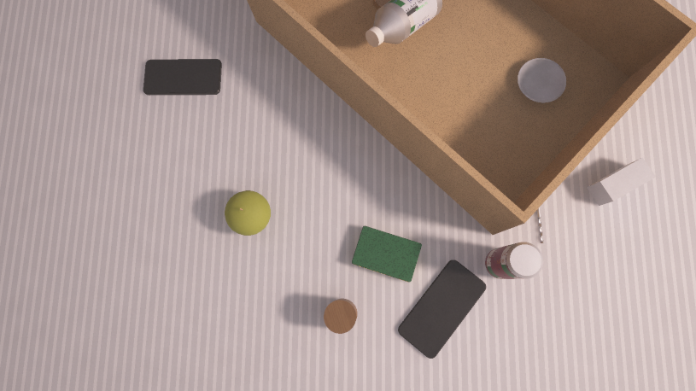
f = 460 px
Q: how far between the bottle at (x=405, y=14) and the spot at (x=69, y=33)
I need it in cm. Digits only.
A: 66
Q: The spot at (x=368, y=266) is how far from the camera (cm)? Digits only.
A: 78
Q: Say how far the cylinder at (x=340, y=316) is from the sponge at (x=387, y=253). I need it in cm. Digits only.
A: 13
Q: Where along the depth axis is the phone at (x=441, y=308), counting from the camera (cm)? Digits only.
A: 78
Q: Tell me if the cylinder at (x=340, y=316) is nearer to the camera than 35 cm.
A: No
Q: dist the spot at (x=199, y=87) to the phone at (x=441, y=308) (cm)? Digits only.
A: 60
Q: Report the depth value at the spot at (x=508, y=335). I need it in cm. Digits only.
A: 78
